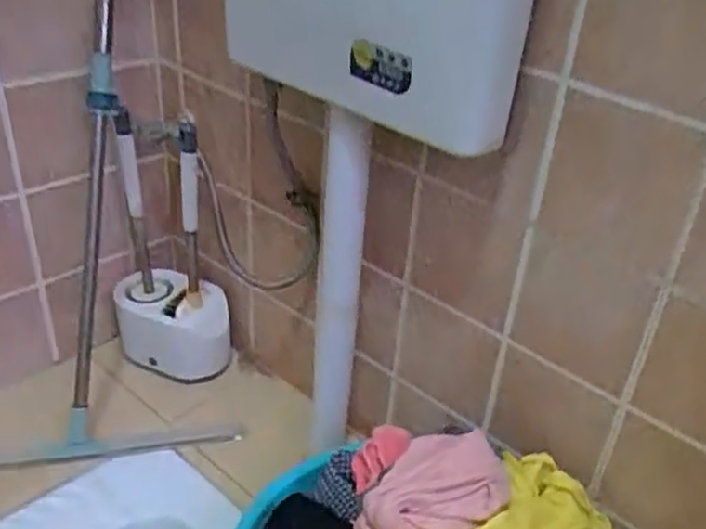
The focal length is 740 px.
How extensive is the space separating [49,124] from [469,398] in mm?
725

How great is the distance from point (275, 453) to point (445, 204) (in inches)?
19.11

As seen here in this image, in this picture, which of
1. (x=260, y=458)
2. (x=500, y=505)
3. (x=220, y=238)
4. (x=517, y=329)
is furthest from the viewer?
(x=220, y=238)

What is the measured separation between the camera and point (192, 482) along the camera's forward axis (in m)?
1.067

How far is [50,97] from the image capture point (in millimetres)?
1065

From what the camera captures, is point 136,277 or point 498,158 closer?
point 498,158

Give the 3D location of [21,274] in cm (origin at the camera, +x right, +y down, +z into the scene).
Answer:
(-48.5, 1.6, 112.6)

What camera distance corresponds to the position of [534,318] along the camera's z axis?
0.835 m

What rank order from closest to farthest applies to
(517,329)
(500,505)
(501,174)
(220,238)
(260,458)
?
1. (500,505)
2. (501,174)
3. (517,329)
4. (260,458)
5. (220,238)

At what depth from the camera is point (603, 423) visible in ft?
2.614

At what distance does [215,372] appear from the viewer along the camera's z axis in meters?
1.223

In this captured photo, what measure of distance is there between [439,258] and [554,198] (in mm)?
191

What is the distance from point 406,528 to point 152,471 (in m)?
0.528

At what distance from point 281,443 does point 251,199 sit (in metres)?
0.368

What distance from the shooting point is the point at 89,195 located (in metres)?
1.191

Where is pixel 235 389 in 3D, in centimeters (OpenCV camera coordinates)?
(-18.9, 20.3, 120.6)

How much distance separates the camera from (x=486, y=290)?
2.835 feet

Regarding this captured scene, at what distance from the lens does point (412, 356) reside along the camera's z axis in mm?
970

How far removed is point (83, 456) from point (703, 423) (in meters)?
0.824

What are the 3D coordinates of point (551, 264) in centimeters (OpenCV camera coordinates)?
(21.7, 0.0, 79.5)

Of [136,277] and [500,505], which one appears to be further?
[136,277]

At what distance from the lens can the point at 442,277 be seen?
0.902 m

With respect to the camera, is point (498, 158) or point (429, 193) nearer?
point (498, 158)
